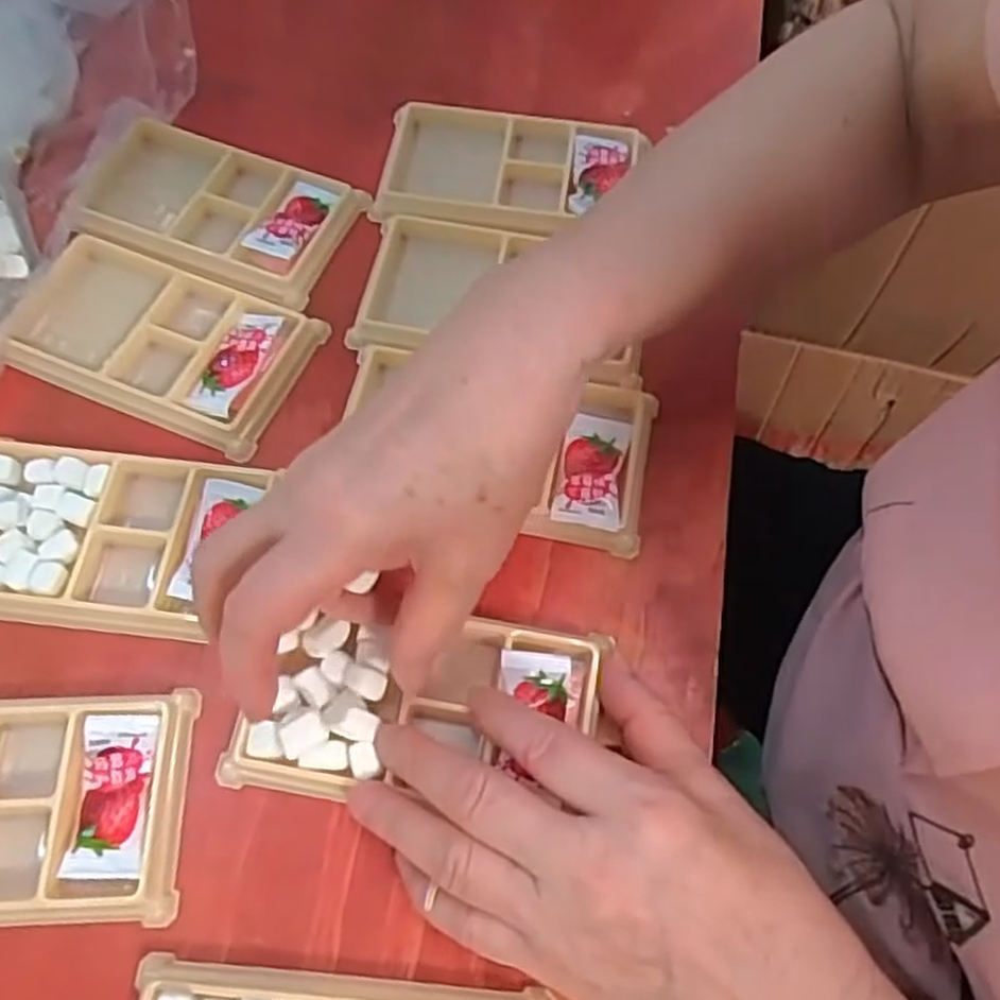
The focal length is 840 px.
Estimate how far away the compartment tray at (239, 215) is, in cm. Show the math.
Endpoints: (98, 166), (335, 252)
Real size ~ 12.7 cm
Size in the image = sqrt((335 - 98)**2 + (252 - 166)**2) = 252 px
Depth = focal length * real size / size in the image = 840 * 12.7 / 252 = 42.3 cm
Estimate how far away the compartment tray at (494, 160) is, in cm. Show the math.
Endpoints: (393, 120), (647, 148)
Real size ~ 13.4 cm
Size in the image = sqrt((647 - 393)**2 + (148 - 120)**2) = 256 px
Depth = focal length * real size / size in the image = 840 * 13.4 / 256 = 44.0 cm
